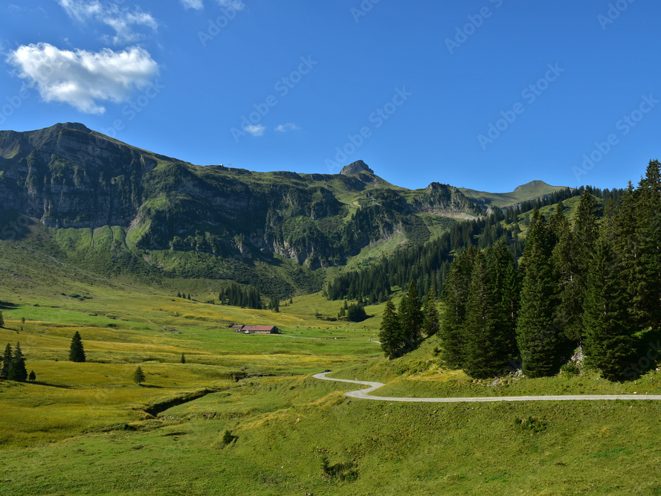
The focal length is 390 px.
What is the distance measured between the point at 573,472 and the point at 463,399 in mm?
18485

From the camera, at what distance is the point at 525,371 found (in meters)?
50.6

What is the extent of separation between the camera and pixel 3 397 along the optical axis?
63048 millimetres

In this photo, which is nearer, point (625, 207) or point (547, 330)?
point (547, 330)

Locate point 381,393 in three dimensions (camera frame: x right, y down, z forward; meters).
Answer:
(7.50, 21.41, 57.80)

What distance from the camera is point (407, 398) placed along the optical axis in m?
51.9

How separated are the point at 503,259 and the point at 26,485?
71.4m

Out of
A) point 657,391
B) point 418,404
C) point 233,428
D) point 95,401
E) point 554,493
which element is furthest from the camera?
point 95,401

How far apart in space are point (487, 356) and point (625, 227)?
26871 mm

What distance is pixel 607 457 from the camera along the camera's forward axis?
29.4 meters

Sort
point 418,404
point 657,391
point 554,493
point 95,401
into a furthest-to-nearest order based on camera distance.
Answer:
point 95,401 → point 418,404 → point 657,391 → point 554,493

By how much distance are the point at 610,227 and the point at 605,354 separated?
22.8 m

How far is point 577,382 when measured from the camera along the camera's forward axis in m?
44.5

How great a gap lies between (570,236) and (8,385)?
98.6 m

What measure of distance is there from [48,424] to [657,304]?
8267cm

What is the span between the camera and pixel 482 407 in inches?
1699

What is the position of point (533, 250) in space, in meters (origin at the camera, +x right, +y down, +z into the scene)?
(33.82, 0.52, 66.40)

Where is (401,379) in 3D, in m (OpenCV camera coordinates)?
(11.76, 22.08, 65.78)

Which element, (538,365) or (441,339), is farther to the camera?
(441,339)

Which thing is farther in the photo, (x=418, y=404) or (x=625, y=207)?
(x=625, y=207)

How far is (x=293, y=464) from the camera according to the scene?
4346cm

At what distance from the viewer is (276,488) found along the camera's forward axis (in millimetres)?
38510

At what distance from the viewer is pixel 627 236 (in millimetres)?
54054
